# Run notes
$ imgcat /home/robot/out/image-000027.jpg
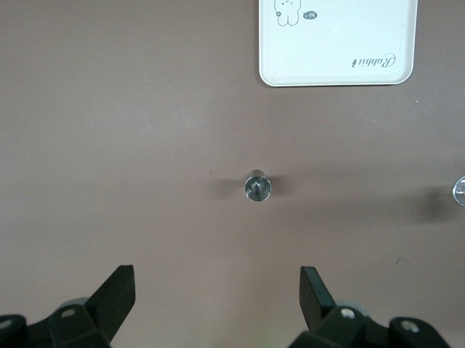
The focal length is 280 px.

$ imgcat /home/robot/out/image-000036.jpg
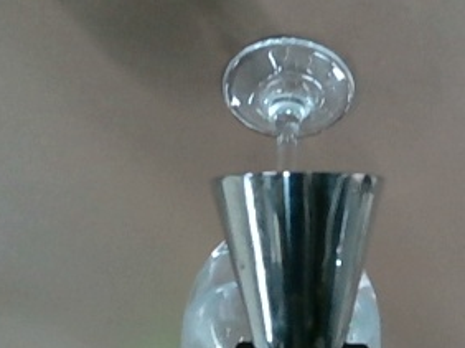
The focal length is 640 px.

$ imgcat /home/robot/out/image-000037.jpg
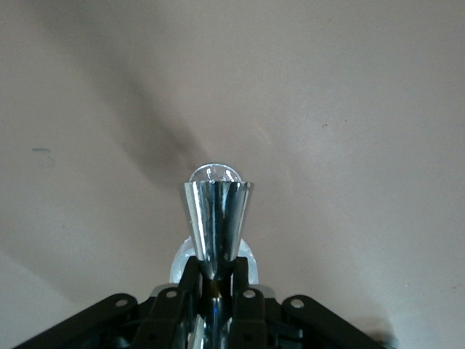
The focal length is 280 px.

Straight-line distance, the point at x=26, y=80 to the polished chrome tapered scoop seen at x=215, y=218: 28 cm.
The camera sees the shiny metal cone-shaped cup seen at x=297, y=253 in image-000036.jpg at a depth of 14 cm.
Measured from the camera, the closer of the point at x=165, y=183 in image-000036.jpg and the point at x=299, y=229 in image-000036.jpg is the point at x=299, y=229 in image-000036.jpg.
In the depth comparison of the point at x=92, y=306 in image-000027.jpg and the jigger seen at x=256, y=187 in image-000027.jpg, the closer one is the point at x=92, y=306 in image-000027.jpg.
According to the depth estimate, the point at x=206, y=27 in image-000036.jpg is 32 cm from the camera.
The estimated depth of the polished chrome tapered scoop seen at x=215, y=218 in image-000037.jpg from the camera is 13 cm.
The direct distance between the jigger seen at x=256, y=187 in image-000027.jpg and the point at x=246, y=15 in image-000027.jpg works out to 35 cm.
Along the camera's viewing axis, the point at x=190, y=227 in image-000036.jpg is 44 cm out.
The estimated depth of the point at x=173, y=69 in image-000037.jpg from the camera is 29 cm.
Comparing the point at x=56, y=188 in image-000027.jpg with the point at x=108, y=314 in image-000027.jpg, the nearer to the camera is the point at x=108, y=314 in image-000027.jpg.
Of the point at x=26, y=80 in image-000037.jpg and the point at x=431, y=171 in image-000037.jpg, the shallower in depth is the point at x=26, y=80 in image-000037.jpg.
